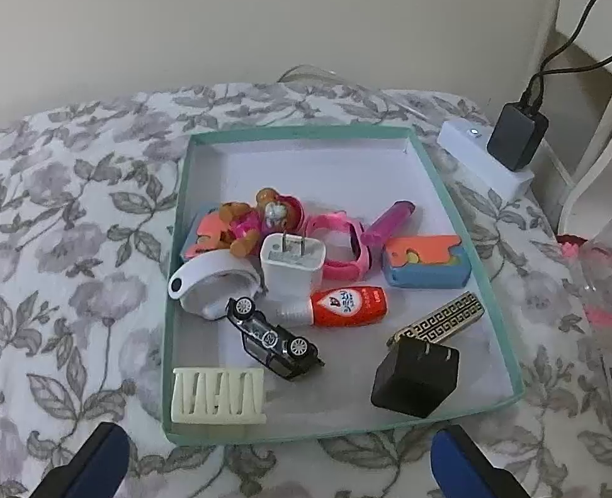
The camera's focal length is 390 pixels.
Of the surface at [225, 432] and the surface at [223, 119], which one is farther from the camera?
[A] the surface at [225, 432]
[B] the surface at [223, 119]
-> [B] the surface at [223, 119]
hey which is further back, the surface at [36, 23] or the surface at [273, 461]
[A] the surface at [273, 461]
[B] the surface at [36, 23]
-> [B] the surface at [36, 23]
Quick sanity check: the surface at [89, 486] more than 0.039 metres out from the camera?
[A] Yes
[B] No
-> [A] Yes
